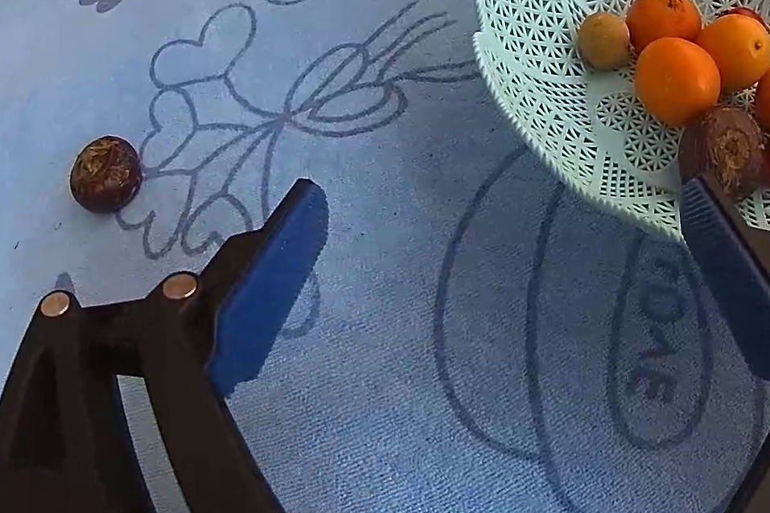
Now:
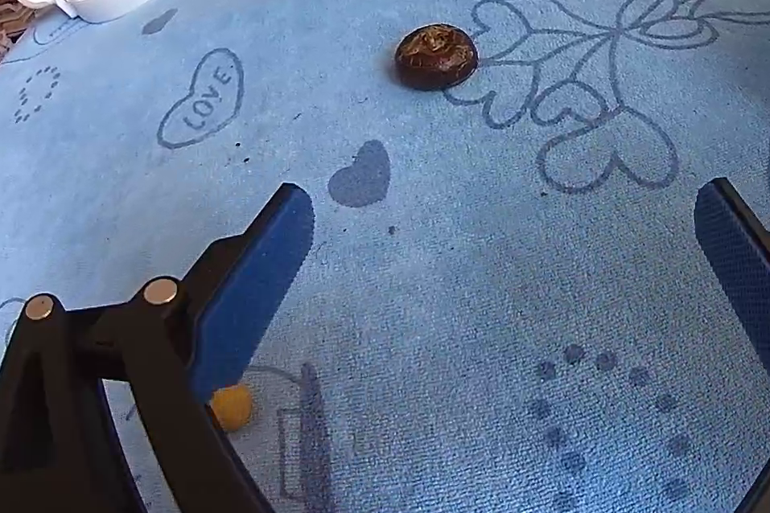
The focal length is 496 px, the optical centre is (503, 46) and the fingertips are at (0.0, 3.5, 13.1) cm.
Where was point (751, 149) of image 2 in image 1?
[415, 278]
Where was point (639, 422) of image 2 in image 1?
out of view
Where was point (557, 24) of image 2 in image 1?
[223, 115]
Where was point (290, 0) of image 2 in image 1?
[16, 105]
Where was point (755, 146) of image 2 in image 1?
[421, 273]
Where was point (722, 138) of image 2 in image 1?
[378, 265]
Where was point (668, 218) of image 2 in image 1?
[303, 374]
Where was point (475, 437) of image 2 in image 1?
out of view
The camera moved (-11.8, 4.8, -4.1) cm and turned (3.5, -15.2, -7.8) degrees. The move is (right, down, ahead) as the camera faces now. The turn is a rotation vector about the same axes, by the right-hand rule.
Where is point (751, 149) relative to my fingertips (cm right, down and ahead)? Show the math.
Match in image 1: (415, 278)
Lens distortion: too large to triangulate
Depth ≈ 20.9 cm
Right of the camera ≈ 11.7 cm
Down from the camera ≈ 4.9 cm
Offset = (right, down, depth) − fingertips = (11.7, 4.9, 20.9) − (0.0, 3.5, 13.1) = (11.7, 1.4, 7.8) cm
Between the fingers? no
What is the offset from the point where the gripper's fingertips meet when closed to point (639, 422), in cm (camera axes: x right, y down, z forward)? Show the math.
Match in image 1: out of view, so can't triangulate
Depth ≈ 12.2 cm
Right of the camera ≈ 4.4 cm
Down from the camera ≈ 12.2 cm
Offset = (right, down, depth) − fingertips = (4.4, 12.2, 12.2) − (0.0, 3.5, 13.1) = (4.4, 8.7, -0.9) cm
Between the fingers? no
